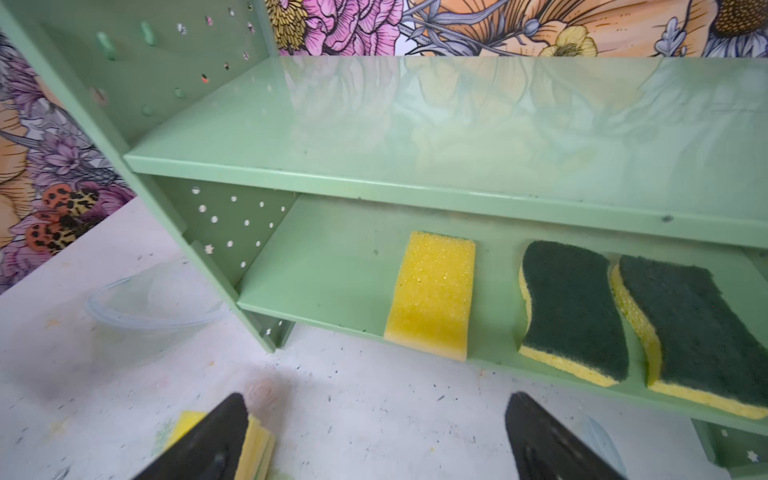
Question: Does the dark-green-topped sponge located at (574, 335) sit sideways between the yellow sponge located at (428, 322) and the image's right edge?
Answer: yes

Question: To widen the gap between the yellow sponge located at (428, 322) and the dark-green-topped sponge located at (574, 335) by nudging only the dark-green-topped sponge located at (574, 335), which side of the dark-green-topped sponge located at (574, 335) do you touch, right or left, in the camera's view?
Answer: left

